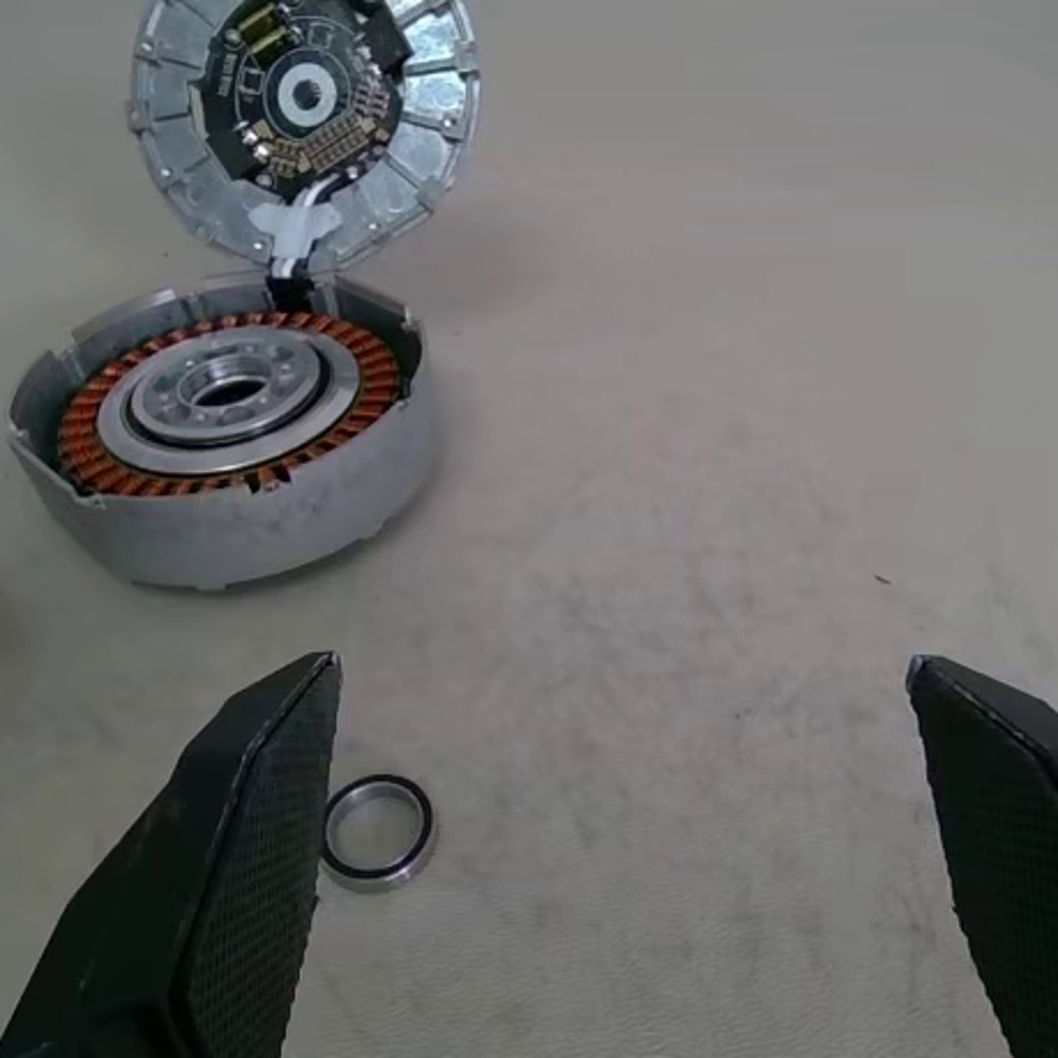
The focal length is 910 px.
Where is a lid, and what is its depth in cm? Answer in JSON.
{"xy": [303, 127], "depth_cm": 23.7}
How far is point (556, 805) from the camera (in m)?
0.148
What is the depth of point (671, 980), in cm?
12.5
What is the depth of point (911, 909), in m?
0.130
